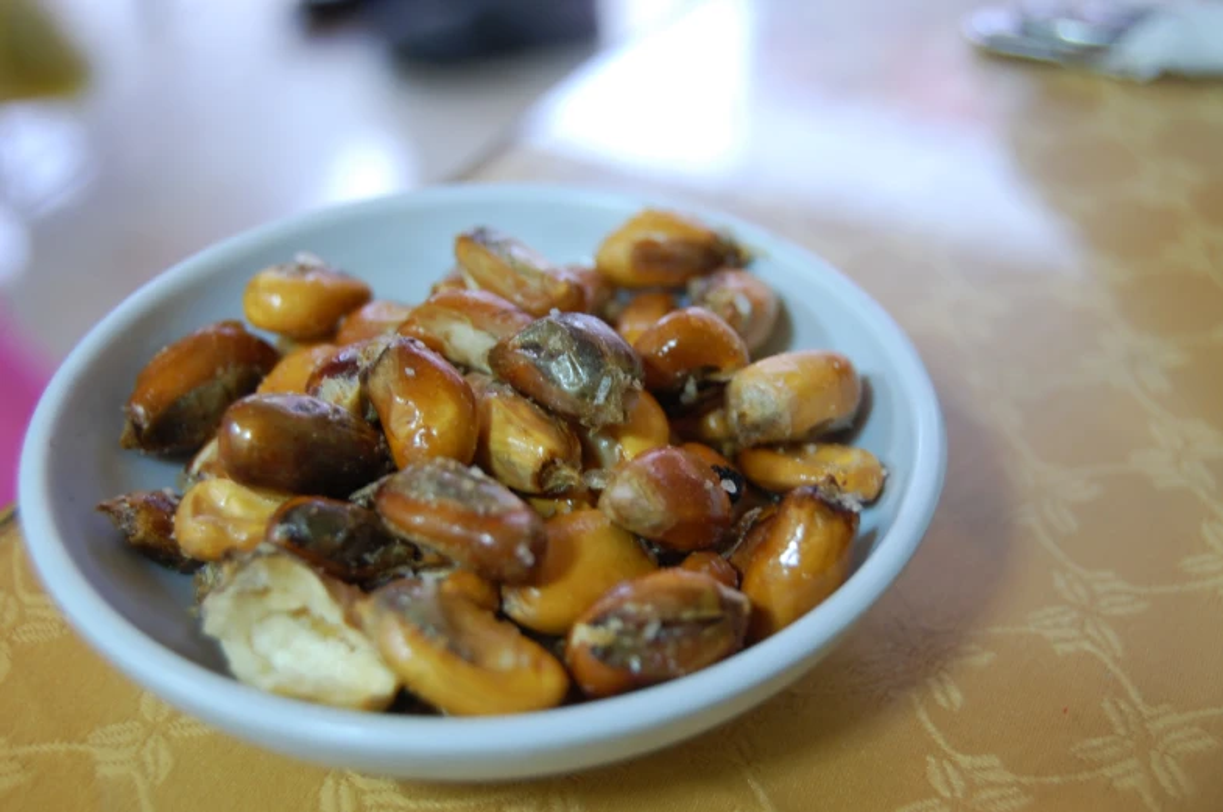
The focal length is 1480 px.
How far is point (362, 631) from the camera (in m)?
0.136
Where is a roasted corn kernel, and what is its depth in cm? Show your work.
Position in the image: (460, 652)
Opposite edges: (363, 605), (560, 702)
Span in pixels = √((560 - 363)² + (702 - 605)²) = 220 px
Physical span ≈ 2.0 cm
Distance from the camera = focal length · physical span / span in pixels = 1480 · 2.0 / 220 = 13.5 cm
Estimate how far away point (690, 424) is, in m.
0.173
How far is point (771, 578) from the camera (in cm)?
14.5
